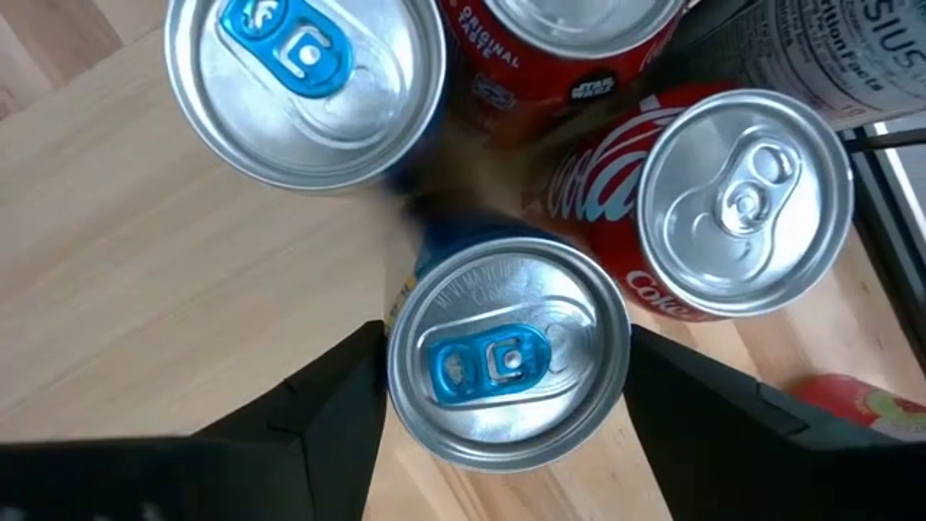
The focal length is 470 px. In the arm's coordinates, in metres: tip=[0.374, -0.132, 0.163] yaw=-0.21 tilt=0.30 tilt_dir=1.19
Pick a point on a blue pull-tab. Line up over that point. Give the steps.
Blue pull-tab: at (486, 363)
Spot straight below the gripper: (516, 340)
Error right in the picture: about -0.009 m
Error up in the picture: about -0.002 m
Picture right, in the arm's axes = (cos(yaw), sin(yaw)) = (cos(-0.21), sin(-0.21)) = (0.978, -0.208)
Picture up, in the arm's axes = (-sin(yaw), cos(yaw)) = (0.208, 0.978)
Move = error right * picture right + error up * picture up = -0.009 * (0.978, -0.208) + (-0.002) * (0.208, 0.978) = (-0.009, 0.000) m
Target = tip + move = (0.374, -0.132) + (-0.009, 0.000) = (0.365, -0.132) m
Length of the move = sqrt((-0.009)^2 + 0.000^2) = 0.009 m
Lined up before moving (within 0.02 m)? 0.009 < 0.02, so yes
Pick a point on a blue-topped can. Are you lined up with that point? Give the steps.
Blue-topped can: at (510, 323)
Spot straight below the gripper: (516, 340)
Error right in the picture: about -0.003 m
Error up in the picture: about 0.006 m
Picture right, in the arm's axes = (cos(yaw), sin(yaw)) = (cos(-0.21), sin(-0.21)) = (0.978, -0.208)
Picture up, in the arm's axes = (-sin(yaw), cos(yaw)) = (0.208, 0.978)
Move = error right * picture right + error up * picture up = -0.003 * (0.978, -0.208) + 0.006 * (0.208, 0.978) = (-0.002, 0.006) m
Target = tip + move = (0.374, -0.132) + (-0.002, 0.006) = (0.372, -0.126) m
Length of the move = sqrt((-0.002)^2 + 0.006^2) = 0.006 m
Lined up (within 0.02 m)? 0.006 < 0.02, so yes
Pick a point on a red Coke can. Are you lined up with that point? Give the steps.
Red Coke can: at (551, 52)
Spot straight below the gripper: (516, 340)
Error right in the picture: about 0.007 m
Error up in the picture: about 0.065 m
Picture right, in the arm's axes = (cos(yaw), sin(yaw)) = (cos(-0.21), sin(-0.21)) = (0.978, -0.208)
Picture up, in the arm's axes = (-sin(yaw), cos(yaw)) = (0.208, 0.978)
Move = error right * picture right + error up * picture up = 0.007 * (0.978, -0.208) + 0.065 * (0.208, 0.978) = (0.020, 0.062) m
Target = tip + move = (0.374, -0.132) + (0.020, 0.062) = (0.394, -0.070) m
Length of the move = sqrt(0.020^2 + 0.062^2) = 0.065 m
Lined up (within 0.02 m)? 0.065 >= 0.02, so no
